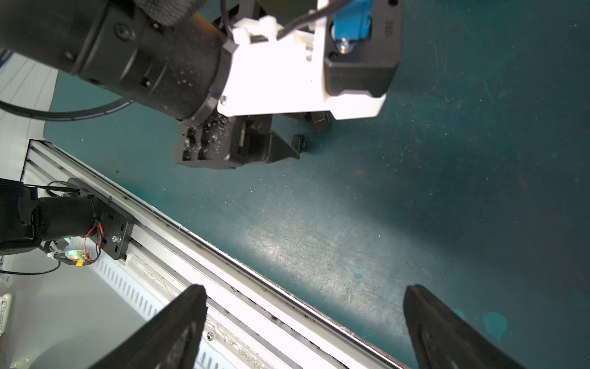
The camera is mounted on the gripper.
Is the spot at 226,127 more in the foreground than the spot at 101,204?
A) No
B) Yes
B
Quick one: the spot at 534,268 or the spot at 221,303, which is farther out from the camera?
A) the spot at 534,268
B) the spot at 221,303
B
The spot at 79,287 — depth?
A) 37.0 cm
B) 20.4 cm
A
am i right that the spot at 95,165 is further from camera than the spot at 116,13
A) No
B) Yes
B
Distance from the spot at 116,13 to the spot at 221,303?
A) 42.5 cm
B) 27.6 cm
B
